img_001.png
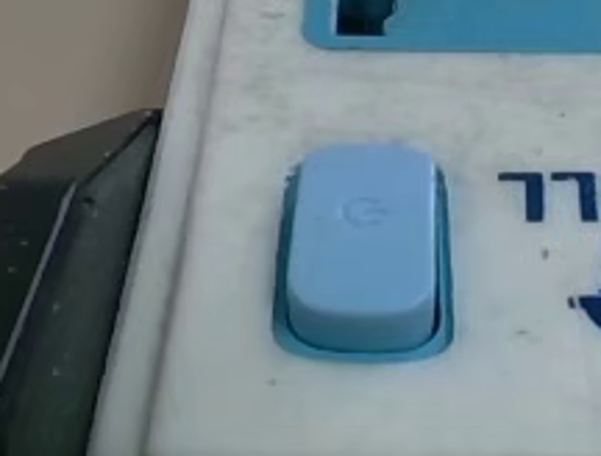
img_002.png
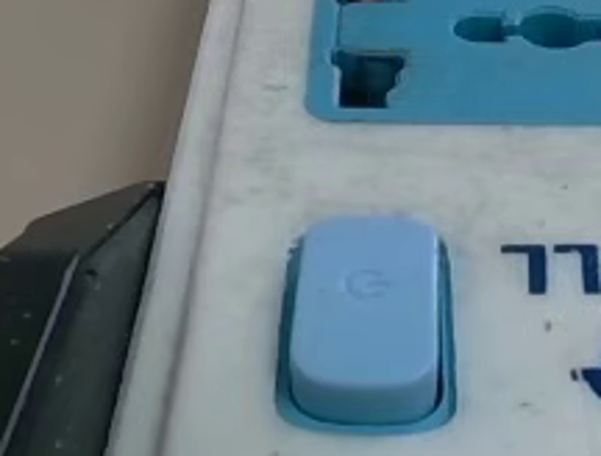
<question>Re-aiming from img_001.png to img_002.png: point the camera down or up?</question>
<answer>up</answer>
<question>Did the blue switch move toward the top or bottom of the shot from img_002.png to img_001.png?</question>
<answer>top</answer>
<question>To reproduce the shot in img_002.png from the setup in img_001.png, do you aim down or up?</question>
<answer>up</answer>
